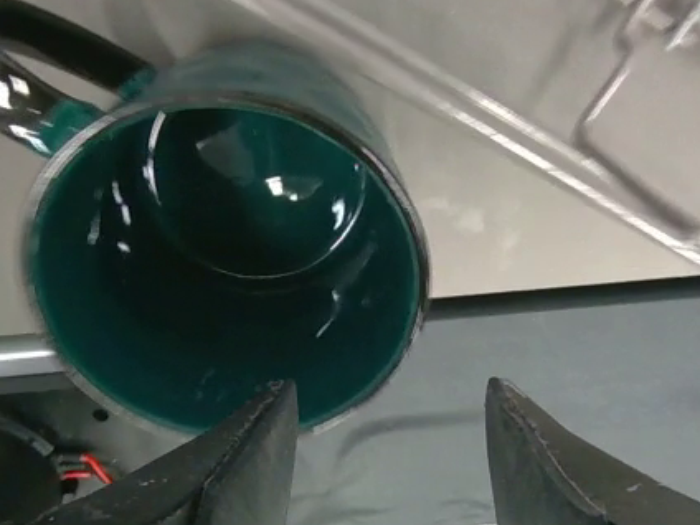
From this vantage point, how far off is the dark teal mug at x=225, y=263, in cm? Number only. 22.0
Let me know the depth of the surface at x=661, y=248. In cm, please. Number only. 23.9
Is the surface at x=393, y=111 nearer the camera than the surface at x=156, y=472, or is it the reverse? surface at x=156, y=472
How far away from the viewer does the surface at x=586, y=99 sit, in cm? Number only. 21.2
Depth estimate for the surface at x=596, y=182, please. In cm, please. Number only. 22.5
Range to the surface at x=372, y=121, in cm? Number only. 21.3
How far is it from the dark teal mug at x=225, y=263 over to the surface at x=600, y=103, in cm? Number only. 13.6
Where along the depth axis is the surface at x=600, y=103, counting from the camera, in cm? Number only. 21.3
